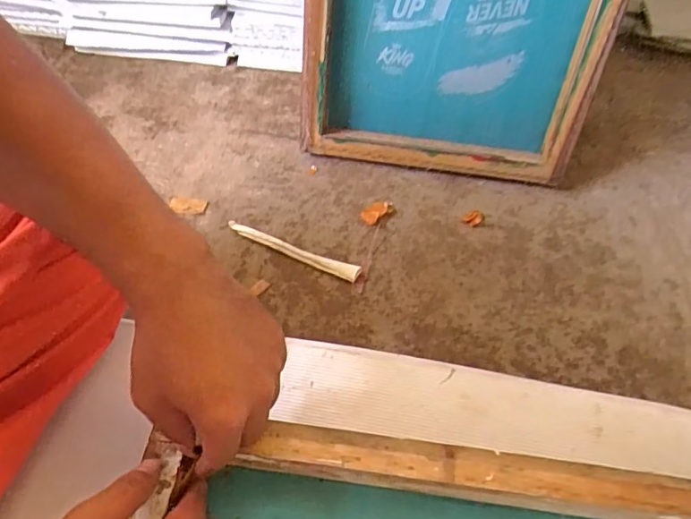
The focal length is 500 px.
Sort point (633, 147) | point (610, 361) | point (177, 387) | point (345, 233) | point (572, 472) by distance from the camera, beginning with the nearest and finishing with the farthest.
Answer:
point (177, 387)
point (572, 472)
point (610, 361)
point (345, 233)
point (633, 147)

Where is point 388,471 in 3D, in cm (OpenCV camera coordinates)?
(3.0, 14.9, 35.5)

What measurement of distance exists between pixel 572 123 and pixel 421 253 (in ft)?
0.782

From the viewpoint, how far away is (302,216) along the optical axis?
63.8 centimetres

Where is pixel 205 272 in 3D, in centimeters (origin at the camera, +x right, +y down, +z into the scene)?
(-8.6, 0.8, 31.0)

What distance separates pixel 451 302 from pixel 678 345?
23.8cm

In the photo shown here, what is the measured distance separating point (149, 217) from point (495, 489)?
0.291 m

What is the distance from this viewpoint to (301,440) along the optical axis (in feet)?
1.208

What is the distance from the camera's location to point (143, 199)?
0.303 m

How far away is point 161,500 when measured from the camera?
343 millimetres

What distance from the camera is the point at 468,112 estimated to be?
648 mm

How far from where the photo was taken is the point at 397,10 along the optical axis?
1.935ft

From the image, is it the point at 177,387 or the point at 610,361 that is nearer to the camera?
the point at 177,387

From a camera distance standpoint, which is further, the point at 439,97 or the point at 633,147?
the point at 633,147

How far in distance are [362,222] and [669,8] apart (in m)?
0.698

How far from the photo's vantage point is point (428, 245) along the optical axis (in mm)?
613

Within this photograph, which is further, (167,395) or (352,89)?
(352,89)

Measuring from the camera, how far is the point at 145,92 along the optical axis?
77.8 centimetres

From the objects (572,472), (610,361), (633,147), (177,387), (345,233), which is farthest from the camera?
(633,147)

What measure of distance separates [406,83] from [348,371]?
1.285 ft

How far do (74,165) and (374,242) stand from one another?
37.9 cm

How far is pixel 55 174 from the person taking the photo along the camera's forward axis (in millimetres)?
282

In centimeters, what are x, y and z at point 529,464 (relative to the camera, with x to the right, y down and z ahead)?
(13.0, 14.6, 35.7)
